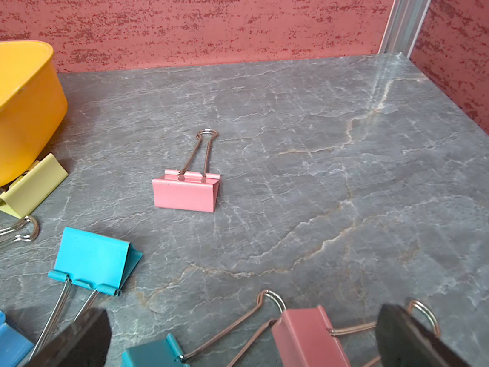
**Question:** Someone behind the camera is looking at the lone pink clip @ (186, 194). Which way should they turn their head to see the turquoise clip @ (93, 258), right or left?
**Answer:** Left.

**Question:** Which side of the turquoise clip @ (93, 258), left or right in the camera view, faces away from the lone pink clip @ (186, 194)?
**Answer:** Left.

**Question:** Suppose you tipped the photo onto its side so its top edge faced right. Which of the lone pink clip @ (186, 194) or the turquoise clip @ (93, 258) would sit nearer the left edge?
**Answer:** The turquoise clip.

